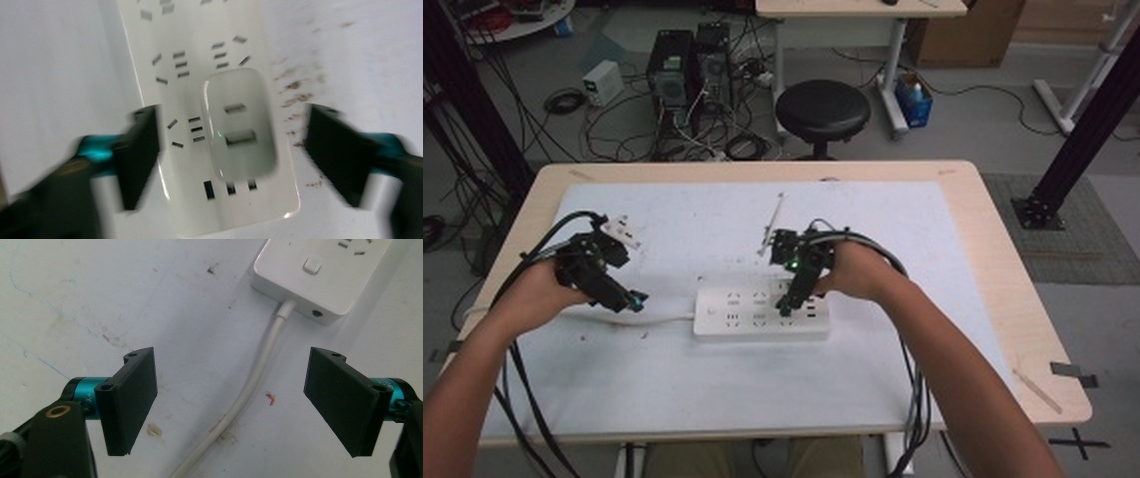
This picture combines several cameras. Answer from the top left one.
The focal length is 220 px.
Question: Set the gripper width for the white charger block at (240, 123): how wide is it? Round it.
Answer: around 4 cm

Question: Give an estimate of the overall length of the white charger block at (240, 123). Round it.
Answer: around 8 cm

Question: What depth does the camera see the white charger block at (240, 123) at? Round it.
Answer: around 15 cm

